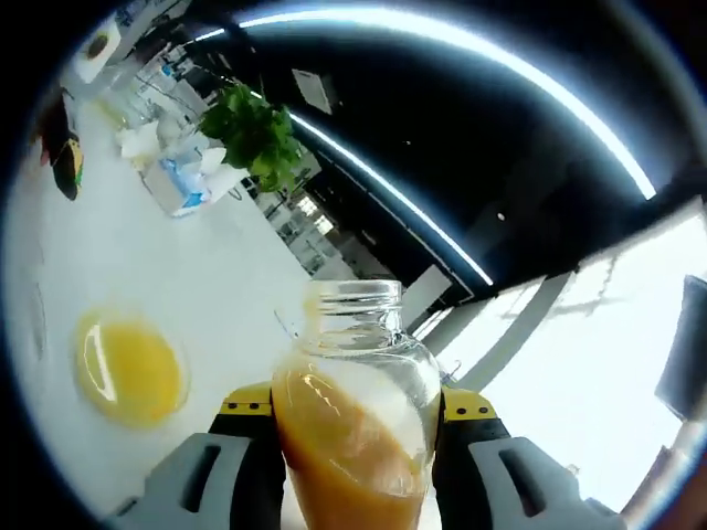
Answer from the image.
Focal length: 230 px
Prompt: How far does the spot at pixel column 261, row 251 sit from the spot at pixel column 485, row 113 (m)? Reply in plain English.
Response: The distance of the spot at pixel column 485, row 113 from the spot at pixel column 261, row 251 is about 2.53 m.

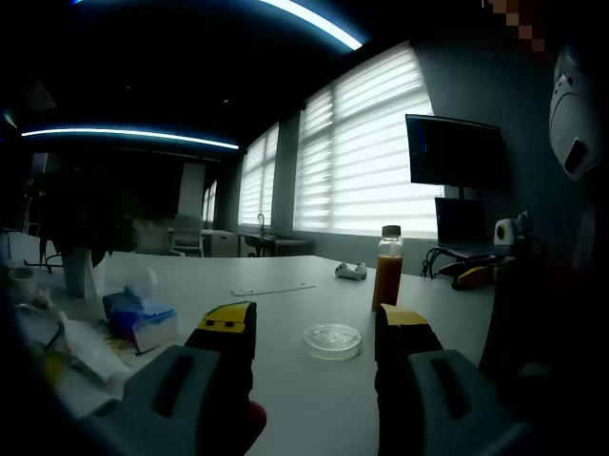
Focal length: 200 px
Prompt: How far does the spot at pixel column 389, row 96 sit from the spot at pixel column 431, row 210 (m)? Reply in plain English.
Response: The distance of the spot at pixel column 431, row 210 from the spot at pixel column 389, row 96 is about 1.11 m.

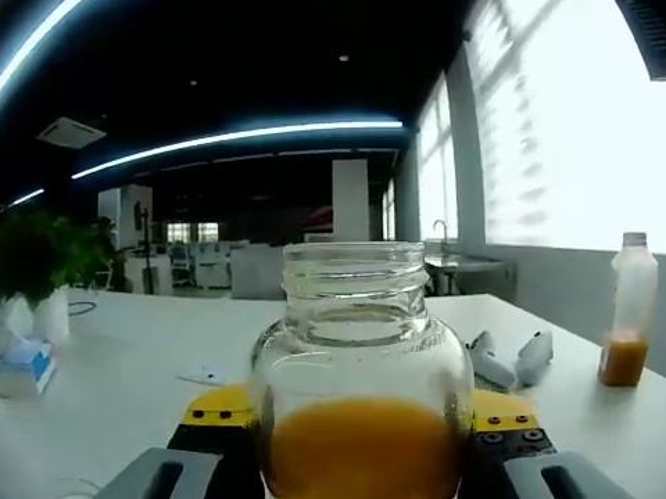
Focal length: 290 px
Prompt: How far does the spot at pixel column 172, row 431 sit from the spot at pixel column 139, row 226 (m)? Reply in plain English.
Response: The distance of the spot at pixel column 139, row 226 from the spot at pixel column 172, row 431 is about 4.26 m.

